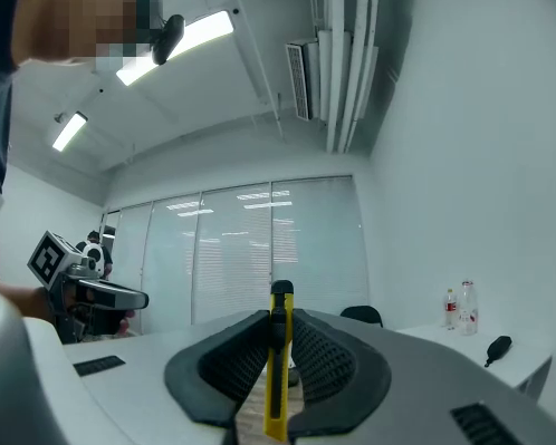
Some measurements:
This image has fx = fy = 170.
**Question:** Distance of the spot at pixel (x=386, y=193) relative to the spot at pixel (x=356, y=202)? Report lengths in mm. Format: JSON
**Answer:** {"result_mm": 400}

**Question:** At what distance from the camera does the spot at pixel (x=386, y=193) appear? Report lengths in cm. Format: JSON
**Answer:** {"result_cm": 168.5}

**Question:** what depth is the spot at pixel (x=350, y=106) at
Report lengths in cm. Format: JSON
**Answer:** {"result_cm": 150.9}

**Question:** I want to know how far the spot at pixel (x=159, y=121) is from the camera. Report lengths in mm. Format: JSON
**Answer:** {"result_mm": 2280}

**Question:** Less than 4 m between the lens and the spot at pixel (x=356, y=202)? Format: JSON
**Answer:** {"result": true}

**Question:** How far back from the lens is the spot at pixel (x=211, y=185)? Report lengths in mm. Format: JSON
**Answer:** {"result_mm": 2478}

